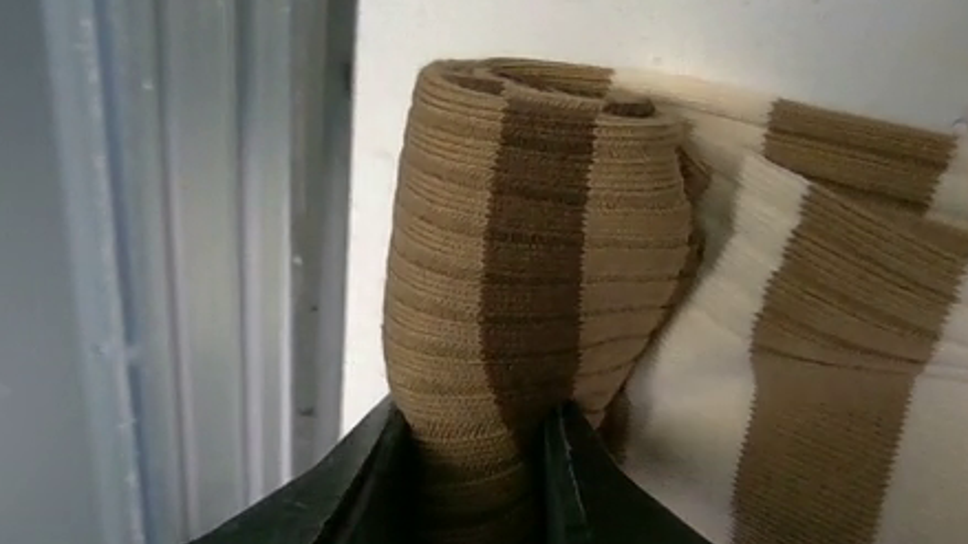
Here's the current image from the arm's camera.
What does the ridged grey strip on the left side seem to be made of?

Metal, possibly aluminium

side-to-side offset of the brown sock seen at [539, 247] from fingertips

0.9 centimetres to the right

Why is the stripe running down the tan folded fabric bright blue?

The stripe on the tan fabric is dark brown, not bright blue.

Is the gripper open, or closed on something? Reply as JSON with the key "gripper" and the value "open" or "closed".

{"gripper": "closed"}

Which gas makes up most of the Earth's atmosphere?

Nitrogen makes up most of the Earth's atmosphere.

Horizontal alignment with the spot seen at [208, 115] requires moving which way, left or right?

Left

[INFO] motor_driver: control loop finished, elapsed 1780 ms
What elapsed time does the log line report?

1780 ms

